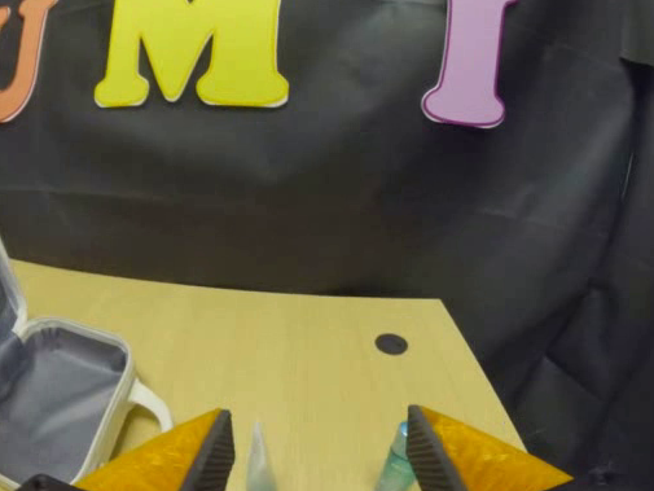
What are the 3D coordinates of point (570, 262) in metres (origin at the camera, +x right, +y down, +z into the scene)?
(0.519, 0.034, 0.802)

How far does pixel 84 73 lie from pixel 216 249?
0.442 metres

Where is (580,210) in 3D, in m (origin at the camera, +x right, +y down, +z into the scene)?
(0.509, -0.086, 0.747)

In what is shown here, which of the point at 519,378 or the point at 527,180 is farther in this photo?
the point at 519,378

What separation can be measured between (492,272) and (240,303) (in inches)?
19.23

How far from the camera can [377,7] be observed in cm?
57.1

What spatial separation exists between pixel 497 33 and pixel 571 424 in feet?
3.372

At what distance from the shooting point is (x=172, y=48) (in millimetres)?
593

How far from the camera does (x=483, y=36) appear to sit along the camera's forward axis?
59.1 centimetres

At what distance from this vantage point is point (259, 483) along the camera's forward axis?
1.180 ft

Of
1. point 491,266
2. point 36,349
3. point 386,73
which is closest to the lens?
point 36,349

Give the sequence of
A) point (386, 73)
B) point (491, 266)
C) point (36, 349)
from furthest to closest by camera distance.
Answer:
point (491, 266) > point (386, 73) > point (36, 349)

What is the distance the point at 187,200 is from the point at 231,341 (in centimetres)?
28.1

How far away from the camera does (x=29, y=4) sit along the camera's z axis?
528 mm

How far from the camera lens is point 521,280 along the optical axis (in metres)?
0.808

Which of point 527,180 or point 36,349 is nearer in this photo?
point 36,349

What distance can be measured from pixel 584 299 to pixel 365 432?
656 mm

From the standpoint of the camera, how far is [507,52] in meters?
0.613

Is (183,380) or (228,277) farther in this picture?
(228,277)

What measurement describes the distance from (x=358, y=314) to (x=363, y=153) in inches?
12.52

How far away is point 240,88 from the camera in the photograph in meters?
0.624

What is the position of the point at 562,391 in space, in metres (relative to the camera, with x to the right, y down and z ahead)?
(0.612, 0.416, 0.916)

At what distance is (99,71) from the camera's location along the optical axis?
60.6 centimetres
